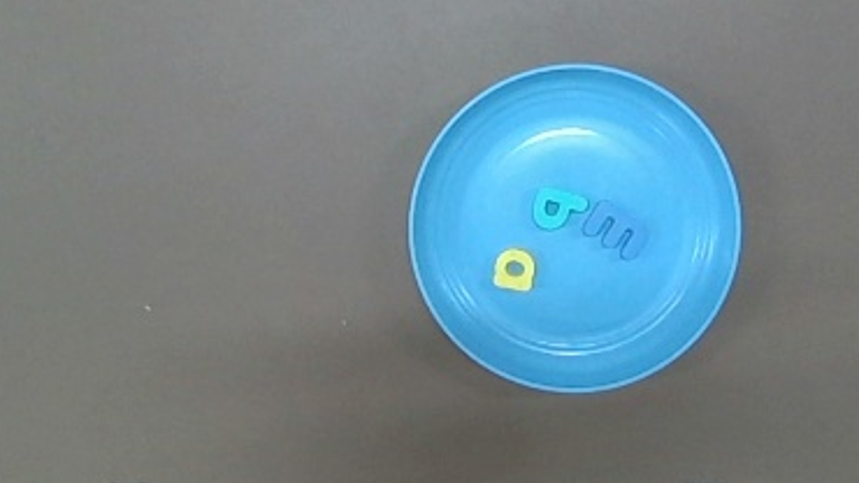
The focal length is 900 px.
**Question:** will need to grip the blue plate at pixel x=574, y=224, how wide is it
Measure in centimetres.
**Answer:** The blue plate at pixel x=574, y=224 is roughly 19.6cm across.

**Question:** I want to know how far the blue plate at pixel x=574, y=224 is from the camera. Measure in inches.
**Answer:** In this image, the depth of the blue plate at pixel x=574, y=224 is roughly 21.7in.

